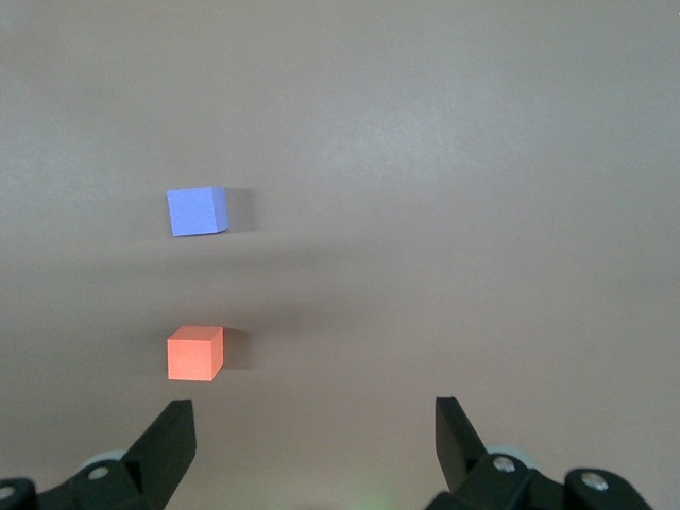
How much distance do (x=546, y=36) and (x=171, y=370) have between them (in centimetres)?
69.5

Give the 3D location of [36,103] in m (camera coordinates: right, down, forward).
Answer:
(-0.430, -0.215, 0.572)

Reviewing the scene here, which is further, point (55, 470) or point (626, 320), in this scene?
point (55, 470)

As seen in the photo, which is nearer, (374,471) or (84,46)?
(84,46)

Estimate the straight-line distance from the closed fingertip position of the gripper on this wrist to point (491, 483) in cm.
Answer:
8.1

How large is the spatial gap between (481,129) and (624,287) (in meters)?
0.324

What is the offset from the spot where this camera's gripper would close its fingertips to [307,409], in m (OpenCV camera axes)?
(-0.045, 0.182, 0.484)

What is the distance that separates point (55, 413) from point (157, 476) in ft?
2.262

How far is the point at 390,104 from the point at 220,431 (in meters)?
0.564

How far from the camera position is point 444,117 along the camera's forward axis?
22.62 inches

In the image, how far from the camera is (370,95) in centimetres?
57.0

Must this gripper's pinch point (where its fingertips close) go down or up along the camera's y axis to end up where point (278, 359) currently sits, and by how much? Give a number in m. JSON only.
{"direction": "down", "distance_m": 0.099}

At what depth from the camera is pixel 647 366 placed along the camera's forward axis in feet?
2.083

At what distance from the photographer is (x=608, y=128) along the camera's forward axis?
0.576 metres

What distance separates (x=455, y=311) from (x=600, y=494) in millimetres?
543

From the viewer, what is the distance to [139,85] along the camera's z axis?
1.864ft

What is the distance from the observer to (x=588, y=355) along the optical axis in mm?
632

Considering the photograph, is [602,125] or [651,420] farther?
[651,420]

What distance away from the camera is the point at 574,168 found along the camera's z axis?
58.6 centimetres

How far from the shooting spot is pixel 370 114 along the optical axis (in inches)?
22.60

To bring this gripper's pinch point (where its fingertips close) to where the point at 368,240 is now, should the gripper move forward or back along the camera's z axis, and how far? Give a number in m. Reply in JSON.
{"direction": "forward", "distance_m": 0.440}

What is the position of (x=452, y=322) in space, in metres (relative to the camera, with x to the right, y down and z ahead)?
(0.166, 0.100, 0.624)

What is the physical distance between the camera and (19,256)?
23.90 inches

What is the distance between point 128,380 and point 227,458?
0.202 metres

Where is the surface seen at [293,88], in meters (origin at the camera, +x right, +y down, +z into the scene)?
(-0.068, -0.233, 0.569)
